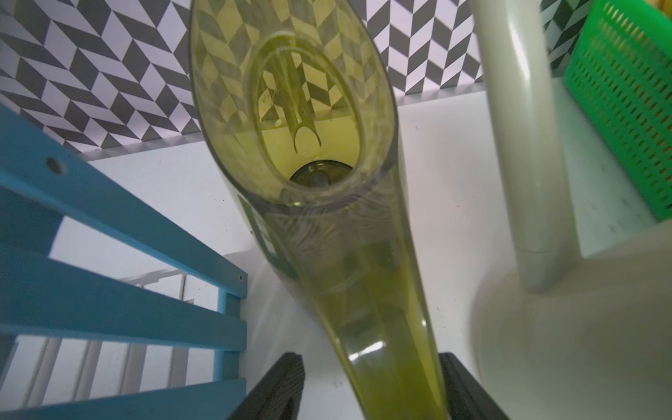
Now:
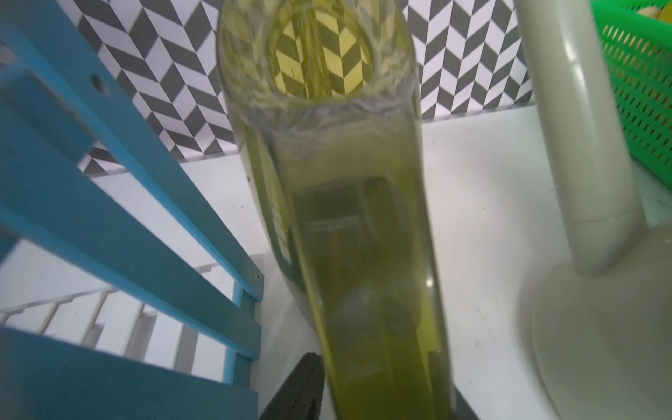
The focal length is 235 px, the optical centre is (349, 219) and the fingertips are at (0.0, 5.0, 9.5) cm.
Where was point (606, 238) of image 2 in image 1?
[544, 267]
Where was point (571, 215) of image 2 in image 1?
[519, 243]
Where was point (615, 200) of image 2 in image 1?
[554, 237]
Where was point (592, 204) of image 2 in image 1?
[535, 238]
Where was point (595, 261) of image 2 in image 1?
[535, 283]
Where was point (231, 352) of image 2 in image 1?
[219, 353]
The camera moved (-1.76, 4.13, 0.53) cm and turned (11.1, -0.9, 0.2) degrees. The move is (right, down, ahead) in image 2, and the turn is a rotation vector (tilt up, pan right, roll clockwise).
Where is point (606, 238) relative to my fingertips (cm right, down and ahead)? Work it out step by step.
Match in image 1: (544, 267)
Lens distortion: small
Corrected for the turn = (544, 267) rotated by (-11.1, 0.9, -0.2) degrees = (563, 317)
Parallax in y = 317 - 238 = 79 px
Pixels from centre = 317 - 219 = 98 px
Depth = (focal length * move down - pixels from centre * move ahead) / parallax = (235 * 4.13 - 98 * 0.53) / 79 = (970.55 - 51.94) / 79 = 918.61 / 79 = 11.6 cm
Right of the camera = (x - centre x) * depth / focal length = (606 - 349) * 11.6 / 235 = 12.7 cm
Down from the camera = (y - centre y) * depth / focal length = (238 - 219) * 11.6 / 235 = 0.9 cm
Offset = (right, down, depth) - fingertips = (12.7, 0.9, 11.6) - (0.0, 5.0, 9.5) = (12.7, -4.1, 2.1) cm
Would the fingertips close on that exact spot? no
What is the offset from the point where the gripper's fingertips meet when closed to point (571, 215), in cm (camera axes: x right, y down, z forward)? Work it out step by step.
Match in image 1: (519, 243)
Lens distortion: small
Corrected for the turn = (519, 243) rotated by (-11.1, 0.9, -0.2) degrees = (532, 290)
Parallax in y = 290 - 215 = 75 px
Pixels from centre = 290 - 219 = 71 px
Depth = (focal length * move down - pixels from centre * move ahead) / parallax = (235 * 4.13 - 71 * 0.53) / 75 = (970.55 - 37.63) / 75 = 932.92 / 75 = 12.4 cm
Right of the camera = (x - centre x) * depth / focal length = (571 - 349) * 12.4 / 235 = 11.7 cm
Down from the camera = (y - centre y) * depth / focal length = (215 - 219) * 12.4 / 235 = -0.2 cm
Offset = (right, down, depth) - fingertips = (11.7, -0.2, 12.4) - (0.0, 5.0, 9.5) = (11.7, -5.2, 2.9) cm
Would the fingertips close on that exact spot? no
